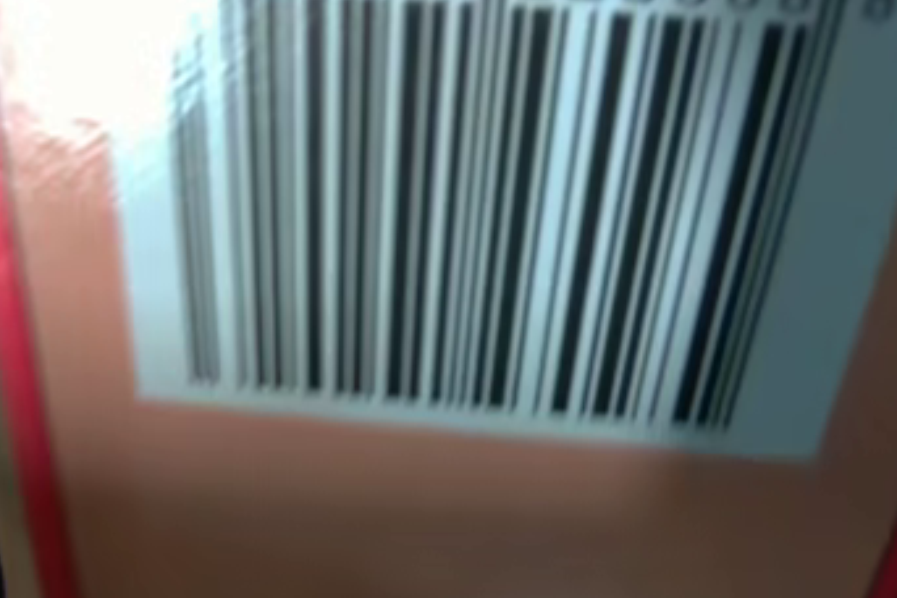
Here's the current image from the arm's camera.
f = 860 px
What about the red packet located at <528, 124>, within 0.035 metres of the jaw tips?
No
